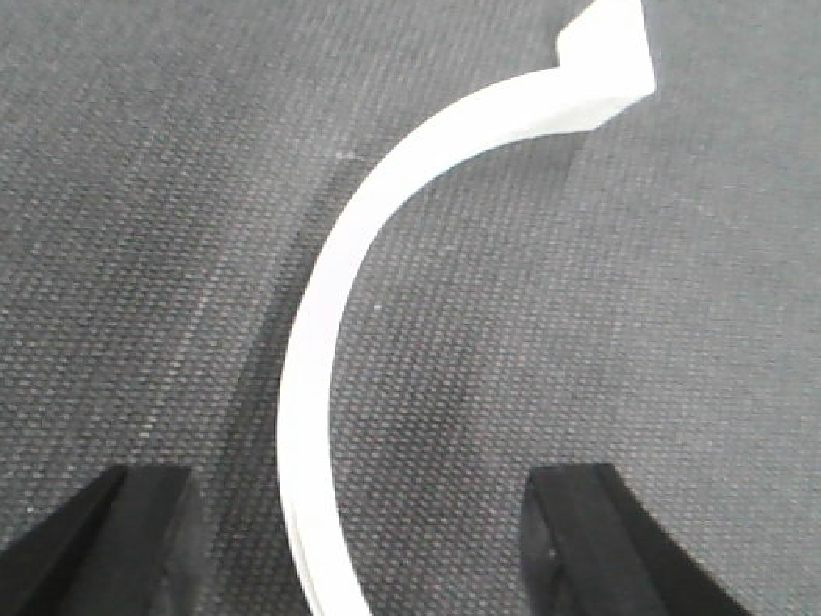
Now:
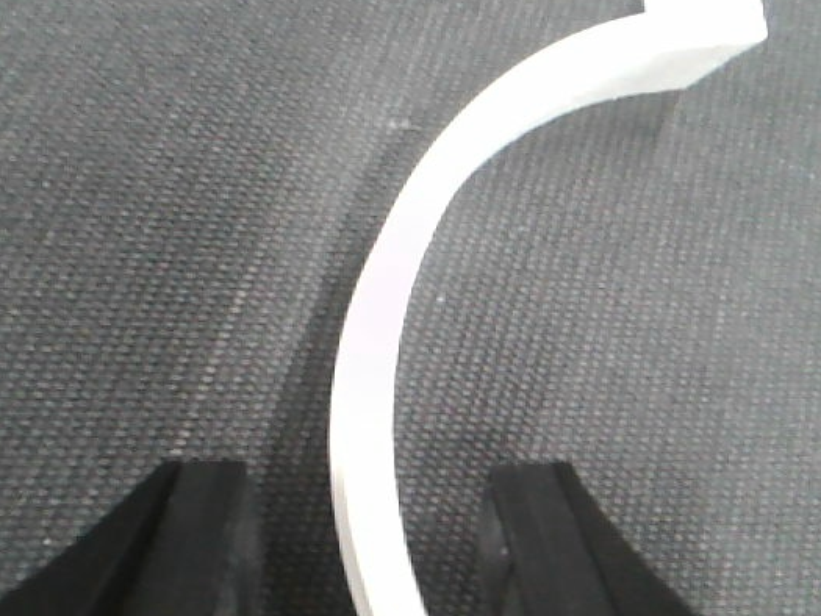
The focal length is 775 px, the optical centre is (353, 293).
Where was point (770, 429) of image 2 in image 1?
[656, 423]
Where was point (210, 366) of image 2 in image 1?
[175, 361]
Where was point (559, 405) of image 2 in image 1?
[476, 399]
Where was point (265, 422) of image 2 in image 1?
[222, 410]
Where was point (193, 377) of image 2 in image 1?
[160, 370]
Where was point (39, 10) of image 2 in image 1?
[31, 49]
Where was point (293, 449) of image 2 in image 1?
[246, 434]
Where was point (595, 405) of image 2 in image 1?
[507, 400]
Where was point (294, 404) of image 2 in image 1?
[248, 395]
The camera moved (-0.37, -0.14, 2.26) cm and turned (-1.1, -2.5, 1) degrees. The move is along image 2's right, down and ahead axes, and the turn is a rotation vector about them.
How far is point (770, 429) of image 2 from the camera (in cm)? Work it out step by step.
Match in image 1: (656, 423)
Lens distortion: small
Corrected for the turn = (656, 423) rotated by (1.1, 2.5, -1) degrees = (697, 404)
Shift in x = 697 - 770 = -73 px
Pixels from centre = 697 - 353 = 344 px
Depth = (focal length · move right - pixels from centre · move ahead) / shift = (775 · (-0.37) - 344 · 2.26) / (-73) = (-286.75 - 777.44) / (-73) = -1064.19 / (-73) = 14.6 cm
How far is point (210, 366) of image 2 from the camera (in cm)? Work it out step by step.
Match in image 1: (175, 361)
Lens distortion: small
Corrected for the turn = (175, 361) rotated by (1.1, 2.5, -1) degrees = (212, 348)
Shift in y = 348 - 366 = -18 px
Pixels from centre = 348 - 293 = 55 px
Depth = (focal length · move down - pixels from centre · move ahead) / shift = (775 · (-0.14) - 55 · 2.26) / (-18) = (-108.5 - 124.3) / (-18) = -232.8 / (-18) = 12.9 cm
